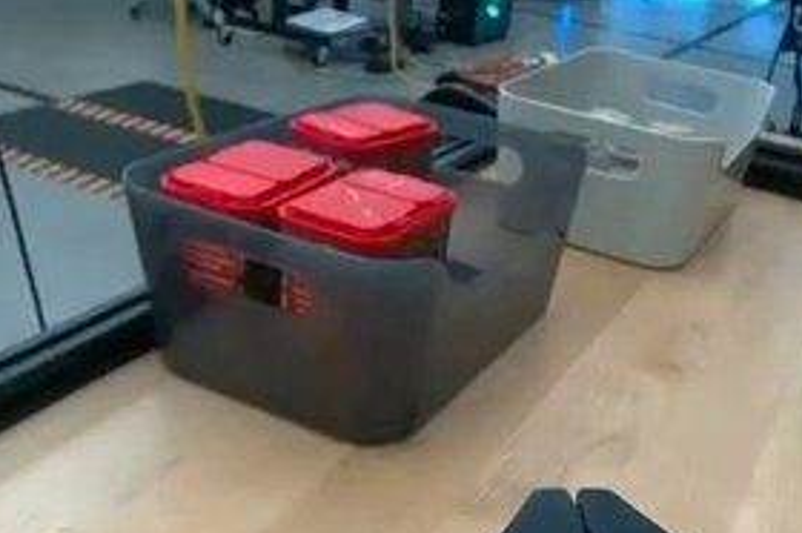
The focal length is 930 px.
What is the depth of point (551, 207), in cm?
43.6
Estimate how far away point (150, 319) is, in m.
0.404
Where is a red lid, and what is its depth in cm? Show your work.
Location: (345, 216)
Opposite edges: (279, 210), (438, 225)
Size in pixels = √((438 − 279)² + (225 − 210)²) = 160 px
Actual size ≈ 5.9 cm
Distance from the camera = focal length × actual size ÷ size in pixels = 930 × 5.9 ÷ 160 = 34.3 cm
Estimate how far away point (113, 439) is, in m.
0.337
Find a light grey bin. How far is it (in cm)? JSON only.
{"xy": [651, 150], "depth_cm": 50.9}
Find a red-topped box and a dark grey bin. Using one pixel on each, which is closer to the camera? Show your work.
Red-topped box: at (370, 133), depth ≈ 42.8 cm
Dark grey bin: at (350, 365), depth ≈ 34.1 cm
Depths: 34.1 < 42.8
Closer: dark grey bin
